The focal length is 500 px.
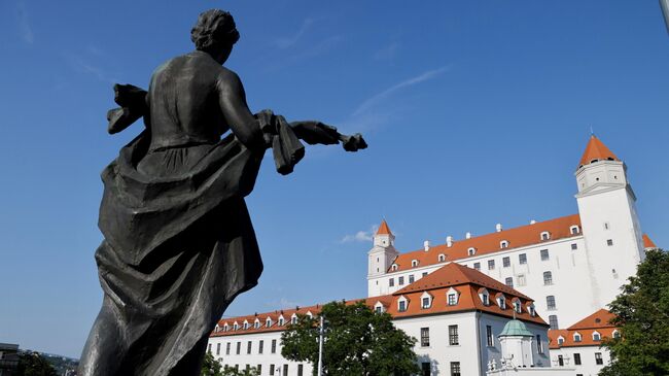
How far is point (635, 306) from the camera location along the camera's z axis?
3059 cm

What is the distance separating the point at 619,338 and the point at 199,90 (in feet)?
111

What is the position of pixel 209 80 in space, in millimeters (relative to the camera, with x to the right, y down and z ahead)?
(-721, -617, 2895)

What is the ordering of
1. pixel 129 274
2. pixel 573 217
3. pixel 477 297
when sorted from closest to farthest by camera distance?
pixel 129 274 → pixel 477 297 → pixel 573 217

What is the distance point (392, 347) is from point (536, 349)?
14.4 m

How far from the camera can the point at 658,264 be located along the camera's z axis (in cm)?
3447

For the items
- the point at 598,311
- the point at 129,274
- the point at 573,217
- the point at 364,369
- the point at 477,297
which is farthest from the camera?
the point at 573,217

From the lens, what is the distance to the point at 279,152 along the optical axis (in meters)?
2.72

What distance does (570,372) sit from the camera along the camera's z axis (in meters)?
33.6

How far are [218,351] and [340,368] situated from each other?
37.5 m

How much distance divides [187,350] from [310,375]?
169 ft

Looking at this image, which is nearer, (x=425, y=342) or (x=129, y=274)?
(x=129, y=274)

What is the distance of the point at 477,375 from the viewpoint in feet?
126

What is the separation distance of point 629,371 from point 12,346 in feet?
145

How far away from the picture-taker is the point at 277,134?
280cm

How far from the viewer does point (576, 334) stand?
5978cm

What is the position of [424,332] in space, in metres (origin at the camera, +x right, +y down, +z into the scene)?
(7.72, 12.35, 43.03)

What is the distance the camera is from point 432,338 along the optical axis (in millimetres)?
42094

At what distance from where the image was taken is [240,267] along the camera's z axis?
2.69m

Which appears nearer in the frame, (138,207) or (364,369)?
(138,207)

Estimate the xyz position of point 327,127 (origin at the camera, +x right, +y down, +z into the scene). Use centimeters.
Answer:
(-4, -36, 301)

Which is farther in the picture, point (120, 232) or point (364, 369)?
point (364, 369)

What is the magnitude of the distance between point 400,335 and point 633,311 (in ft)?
48.3
